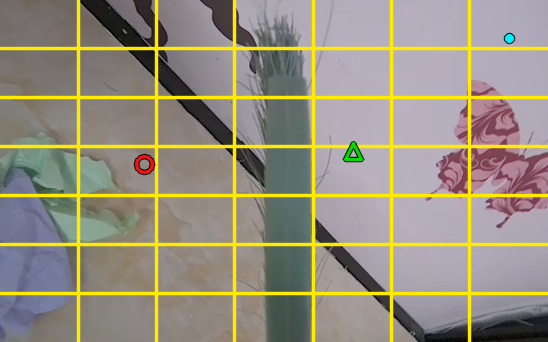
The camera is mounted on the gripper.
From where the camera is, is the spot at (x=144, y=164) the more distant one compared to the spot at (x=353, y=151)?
no

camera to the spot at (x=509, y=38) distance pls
0.308 m

